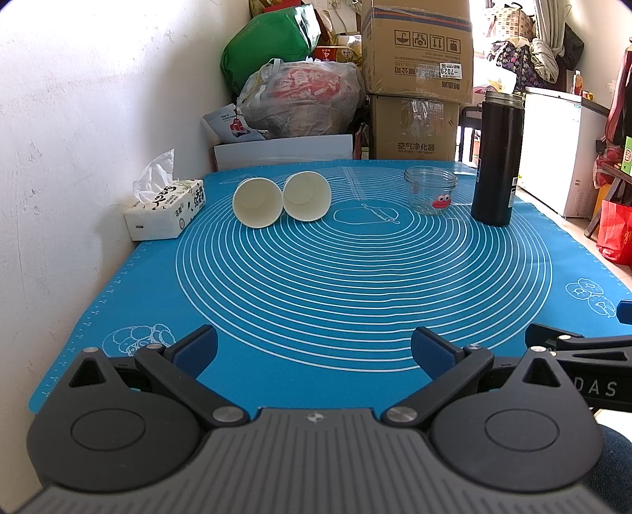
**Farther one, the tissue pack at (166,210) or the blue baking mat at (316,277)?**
tissue pack

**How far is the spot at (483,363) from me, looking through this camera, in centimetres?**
7.7

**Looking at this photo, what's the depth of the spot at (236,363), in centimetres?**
20.3

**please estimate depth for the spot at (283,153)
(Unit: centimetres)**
68.4

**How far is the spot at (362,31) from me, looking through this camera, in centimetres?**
68.3

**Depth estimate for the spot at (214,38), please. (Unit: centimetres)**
65.1

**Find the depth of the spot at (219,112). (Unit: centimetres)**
60.5

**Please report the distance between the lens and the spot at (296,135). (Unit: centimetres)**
69.1

